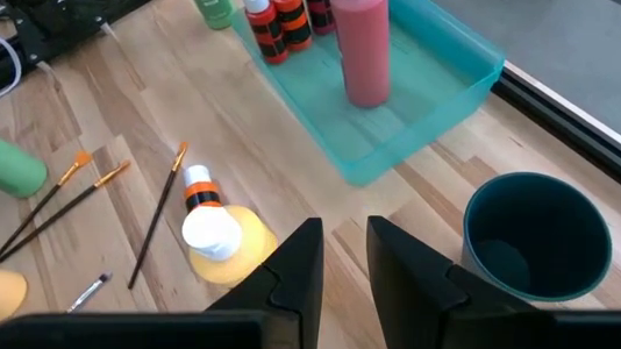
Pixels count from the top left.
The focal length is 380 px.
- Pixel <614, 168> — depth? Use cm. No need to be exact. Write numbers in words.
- thirty-three centimetres
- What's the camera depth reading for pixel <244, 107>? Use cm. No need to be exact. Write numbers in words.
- forty-six centimetres
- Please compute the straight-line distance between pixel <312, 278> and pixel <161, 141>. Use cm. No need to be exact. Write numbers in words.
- forty-three centimetres
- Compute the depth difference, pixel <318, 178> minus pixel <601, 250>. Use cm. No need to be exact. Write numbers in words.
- seventeen centimetres
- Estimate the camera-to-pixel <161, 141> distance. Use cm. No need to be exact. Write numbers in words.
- forty-six centimetres
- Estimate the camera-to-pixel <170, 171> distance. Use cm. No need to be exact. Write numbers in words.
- forty-four centimetres
